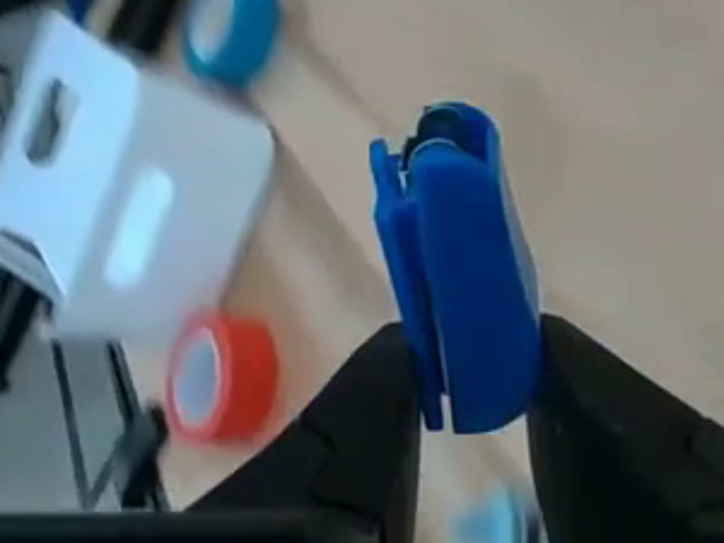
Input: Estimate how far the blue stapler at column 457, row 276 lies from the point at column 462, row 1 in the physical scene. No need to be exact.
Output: approx. 251 mm
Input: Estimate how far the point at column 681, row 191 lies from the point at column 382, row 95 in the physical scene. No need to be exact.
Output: approx. 155 mm
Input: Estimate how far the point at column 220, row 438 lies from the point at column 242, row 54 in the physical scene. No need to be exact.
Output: approx. 203 mm
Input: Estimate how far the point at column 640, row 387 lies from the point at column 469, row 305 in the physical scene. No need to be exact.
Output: approx. 20 mm
